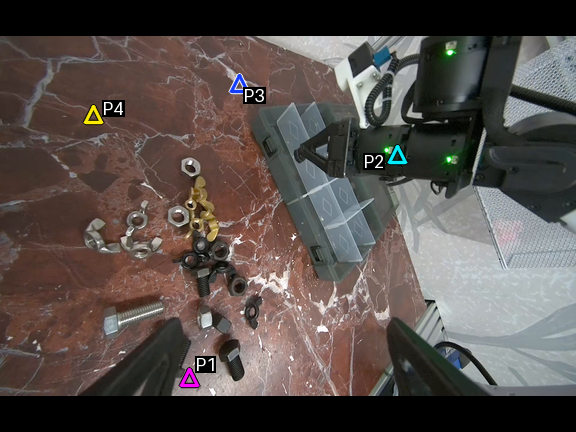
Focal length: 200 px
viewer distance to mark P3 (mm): 370
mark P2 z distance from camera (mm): 225
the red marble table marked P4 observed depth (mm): 233
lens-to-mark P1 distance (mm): 231
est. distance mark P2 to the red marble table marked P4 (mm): 349
